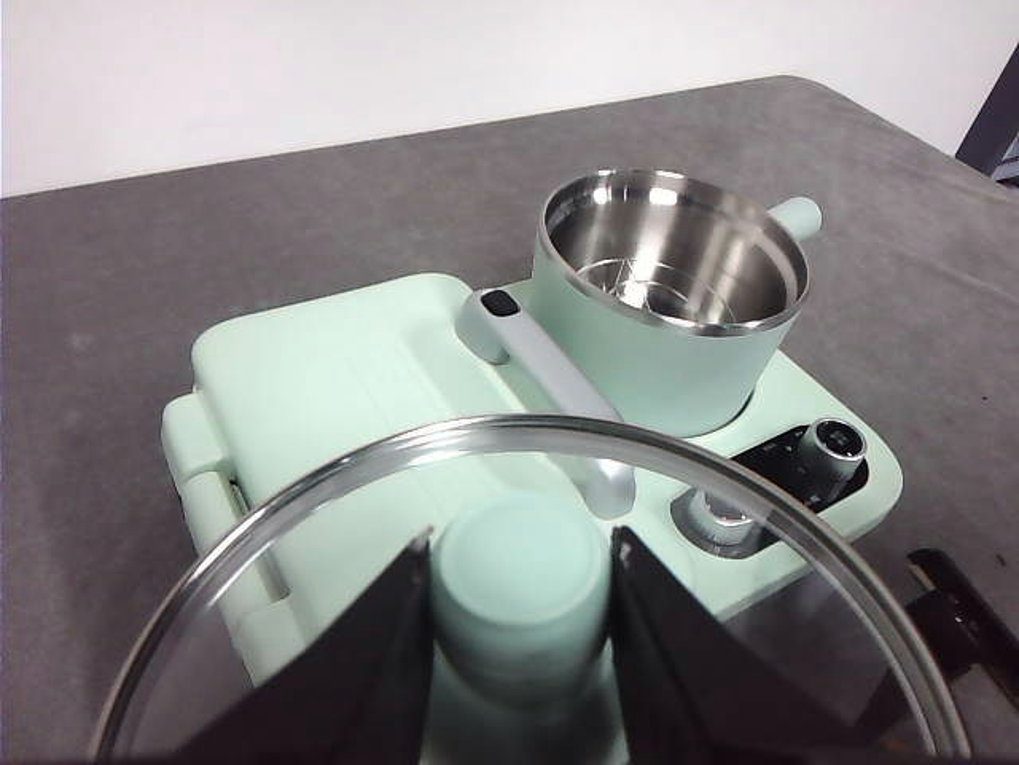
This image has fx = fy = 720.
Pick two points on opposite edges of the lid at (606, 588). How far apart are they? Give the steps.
Real size ≈ 15.2 cm
Endpoints: (175, 586), (885, 590)
Size in the image = sqrt((885 - 175)^2 + (590 - 586)^2) = 710 px
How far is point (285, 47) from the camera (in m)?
0.632
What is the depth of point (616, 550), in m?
0.110
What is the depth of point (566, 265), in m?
0.390
